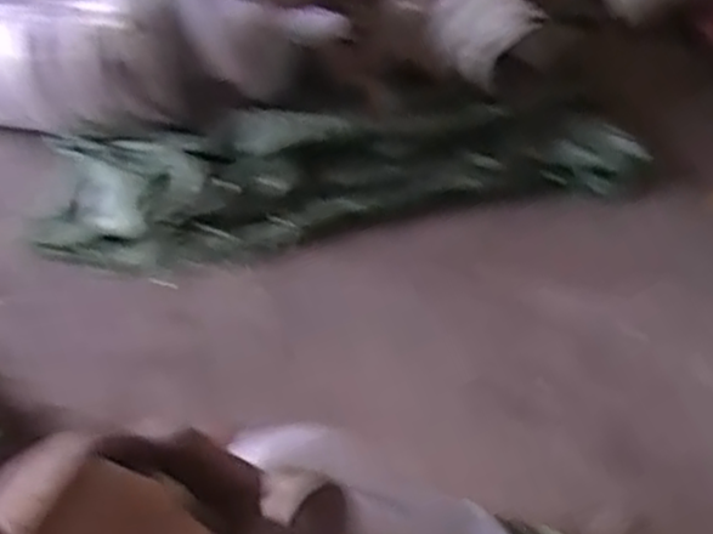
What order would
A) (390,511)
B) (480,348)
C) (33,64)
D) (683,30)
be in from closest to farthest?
(390,511)
(480,348)
(33,64)
(683,30)

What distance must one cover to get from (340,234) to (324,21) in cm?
28.8

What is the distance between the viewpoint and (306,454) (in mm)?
804

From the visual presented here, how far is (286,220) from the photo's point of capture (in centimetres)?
119.1

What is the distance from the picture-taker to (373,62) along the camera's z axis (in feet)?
4.321

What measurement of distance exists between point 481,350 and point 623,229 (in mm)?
256

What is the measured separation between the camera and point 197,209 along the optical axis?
117.5 cm

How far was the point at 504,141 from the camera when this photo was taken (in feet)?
4.205

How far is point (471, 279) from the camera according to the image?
1.127m

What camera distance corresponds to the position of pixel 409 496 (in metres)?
0.794

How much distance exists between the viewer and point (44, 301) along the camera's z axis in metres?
1.108

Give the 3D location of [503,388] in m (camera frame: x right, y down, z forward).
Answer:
(0.165, 0.137, 1.067)

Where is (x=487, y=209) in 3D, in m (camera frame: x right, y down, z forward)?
(0.172, -0.076, 1.251)

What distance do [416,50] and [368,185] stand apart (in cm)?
22.1

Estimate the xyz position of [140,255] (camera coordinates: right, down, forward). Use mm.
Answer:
(-258, -14, 1152)

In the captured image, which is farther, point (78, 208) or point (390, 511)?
point (78, 208)

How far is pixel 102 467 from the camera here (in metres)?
0.387

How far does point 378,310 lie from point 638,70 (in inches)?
26.60

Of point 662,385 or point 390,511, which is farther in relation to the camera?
point 662,385

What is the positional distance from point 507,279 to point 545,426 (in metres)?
0.184

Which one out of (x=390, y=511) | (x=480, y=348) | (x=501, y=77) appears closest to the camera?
(x=390, y=511)

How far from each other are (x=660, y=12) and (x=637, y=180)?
459 mm

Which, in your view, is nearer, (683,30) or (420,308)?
(420,308)
